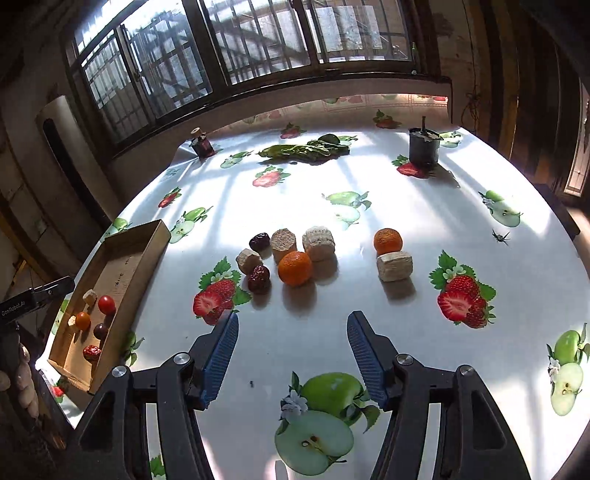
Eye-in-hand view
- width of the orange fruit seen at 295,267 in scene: 0.03 metres
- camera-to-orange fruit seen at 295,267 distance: 0.22 metres
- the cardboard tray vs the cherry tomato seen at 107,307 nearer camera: The cherry tomato
